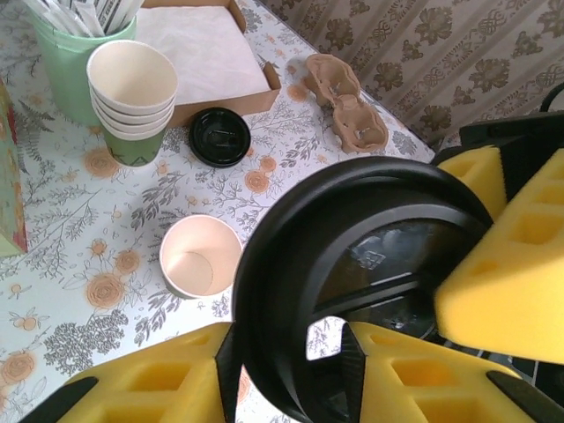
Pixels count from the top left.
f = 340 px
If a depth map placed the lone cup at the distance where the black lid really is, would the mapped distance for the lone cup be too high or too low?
too low
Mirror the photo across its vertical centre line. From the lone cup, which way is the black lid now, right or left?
left
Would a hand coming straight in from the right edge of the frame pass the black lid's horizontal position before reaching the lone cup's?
yes
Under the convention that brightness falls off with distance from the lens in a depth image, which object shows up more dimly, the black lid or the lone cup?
the lone cup
